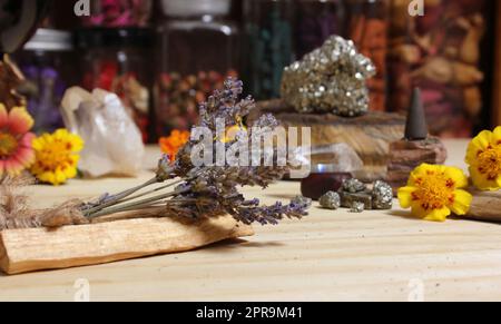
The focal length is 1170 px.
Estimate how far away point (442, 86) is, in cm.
102.1
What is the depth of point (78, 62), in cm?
101.1
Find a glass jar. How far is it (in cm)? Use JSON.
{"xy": [120, 68], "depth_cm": 97.1}
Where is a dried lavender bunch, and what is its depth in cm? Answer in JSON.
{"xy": [212, 178], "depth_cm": 53.6}
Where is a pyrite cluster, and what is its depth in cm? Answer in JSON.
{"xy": [330, 80], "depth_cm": 78.4}
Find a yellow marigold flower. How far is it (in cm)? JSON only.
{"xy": [435, 193], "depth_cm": 60.3}
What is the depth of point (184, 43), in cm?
96.5
